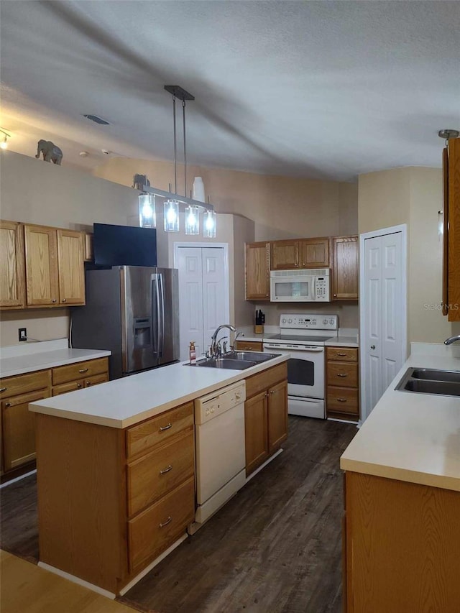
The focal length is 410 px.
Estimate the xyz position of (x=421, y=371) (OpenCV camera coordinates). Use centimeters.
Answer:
(128, 43, 275)

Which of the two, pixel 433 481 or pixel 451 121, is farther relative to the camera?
pixel 451 121

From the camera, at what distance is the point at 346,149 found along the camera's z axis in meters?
3.33

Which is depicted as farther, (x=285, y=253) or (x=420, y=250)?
(x=285, y=253)

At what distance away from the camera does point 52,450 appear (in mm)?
2074

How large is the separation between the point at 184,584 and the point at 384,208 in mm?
3385

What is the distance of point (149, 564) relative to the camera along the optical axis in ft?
6.92

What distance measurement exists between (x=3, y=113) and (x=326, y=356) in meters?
3.92

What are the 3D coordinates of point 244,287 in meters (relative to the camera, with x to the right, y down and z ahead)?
(0.19, -0.24, 5.28)

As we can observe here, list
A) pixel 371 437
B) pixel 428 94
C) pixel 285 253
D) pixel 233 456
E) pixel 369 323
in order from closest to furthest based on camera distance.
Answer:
pixel 371 437
pixel 428 94
pixel 233 456
pixel 369 323
pixel 285 253

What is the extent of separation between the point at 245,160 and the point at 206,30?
9.28ft

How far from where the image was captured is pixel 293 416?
15.3ft

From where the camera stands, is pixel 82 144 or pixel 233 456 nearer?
pixel 233 456

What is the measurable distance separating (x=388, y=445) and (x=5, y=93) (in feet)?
11.8

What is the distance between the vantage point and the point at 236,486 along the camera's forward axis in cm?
283

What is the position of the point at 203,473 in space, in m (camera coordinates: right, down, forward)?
(-0.16, 0.99, 2.45)

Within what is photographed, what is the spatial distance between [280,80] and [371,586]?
2254 mm

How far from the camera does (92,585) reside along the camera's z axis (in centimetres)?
198

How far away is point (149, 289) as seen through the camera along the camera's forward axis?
412cm

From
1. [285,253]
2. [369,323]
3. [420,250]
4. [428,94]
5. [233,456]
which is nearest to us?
[428,94]

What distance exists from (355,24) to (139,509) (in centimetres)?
227

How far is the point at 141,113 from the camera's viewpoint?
130 inches

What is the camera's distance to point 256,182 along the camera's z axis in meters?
5.48
